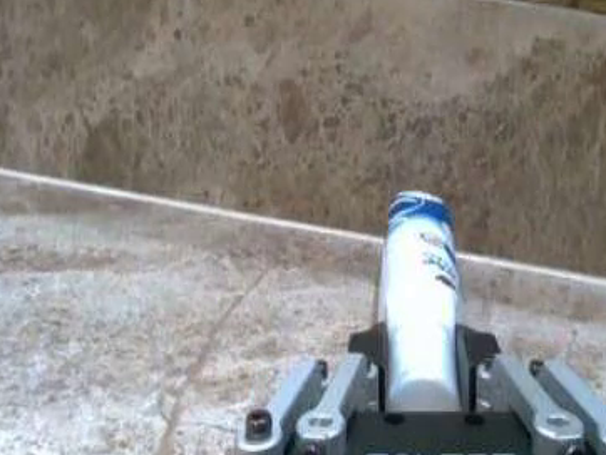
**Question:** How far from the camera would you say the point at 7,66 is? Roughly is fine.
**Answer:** 39 cm

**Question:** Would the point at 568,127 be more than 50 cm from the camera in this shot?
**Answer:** nope

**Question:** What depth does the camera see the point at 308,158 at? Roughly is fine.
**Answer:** 35 cm

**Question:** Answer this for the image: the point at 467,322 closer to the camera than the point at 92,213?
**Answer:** yep

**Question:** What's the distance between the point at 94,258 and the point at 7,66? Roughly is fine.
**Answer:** 14 cm

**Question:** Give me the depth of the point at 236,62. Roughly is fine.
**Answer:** 35 cm

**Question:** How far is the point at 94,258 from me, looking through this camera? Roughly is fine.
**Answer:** 31 cm

